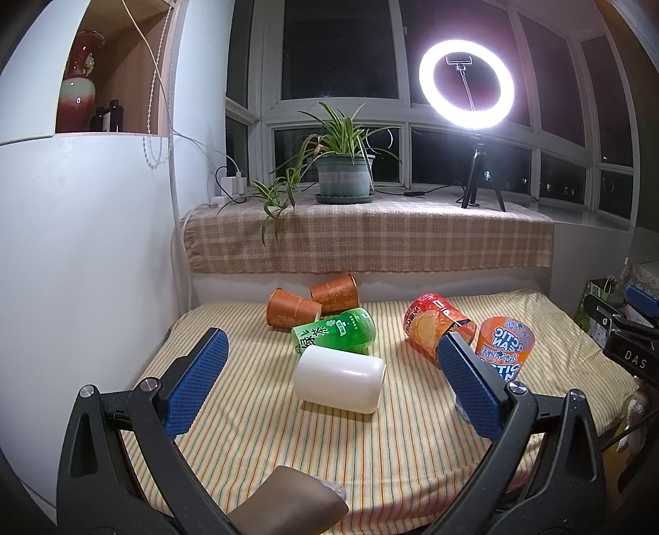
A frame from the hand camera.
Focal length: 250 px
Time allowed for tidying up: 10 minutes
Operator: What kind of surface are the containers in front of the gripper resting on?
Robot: They are resting on a flat surface covered with a striped cloth.
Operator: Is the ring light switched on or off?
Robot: Switched on
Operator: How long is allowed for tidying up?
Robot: 10 minutes
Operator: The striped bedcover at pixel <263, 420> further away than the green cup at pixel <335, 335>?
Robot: Nope.
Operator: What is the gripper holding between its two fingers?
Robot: Nothing
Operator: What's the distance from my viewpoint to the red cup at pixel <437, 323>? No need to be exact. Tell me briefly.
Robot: The camera sees the red cup at pixel <437, 323> at a depth of 331 mm.
